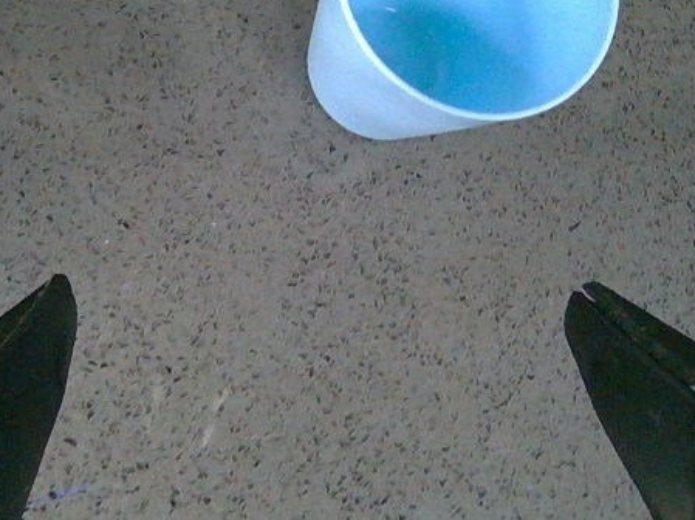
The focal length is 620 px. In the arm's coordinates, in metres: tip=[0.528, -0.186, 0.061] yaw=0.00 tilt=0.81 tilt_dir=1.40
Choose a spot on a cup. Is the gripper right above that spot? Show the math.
Cup: pixel (469, 3)
Spot straight below the gripper: (217, 323)
Offset right in the picture: about 0.075 m
Offset up in the picture: about 0.106 m
Picture right, in the arm's axes = (cos(yaw), sin(yaw)) = (cos(0.00), sin(0.00)) = (1.000, 0.000)
Picture up, in the arm's axes = (-sin(yaw), cos(yaw)) = (0.000, 1.000)
Move = offset right * picture right + offset up * picture up = 0.075 * (1.000, 0.000) + 0.106 * (0.000, 1.000) = (0.075, 0.106) m
Goal = tip + move = (0.528, -0.186) + (0.075, 0.106) = (0.603, -0.080) m
Distance to move = sqrt(0.075^2 + 0.106^2) = 0.130 m
Lined up (within 0.02 m)? 0.130 >= 0.02, so no
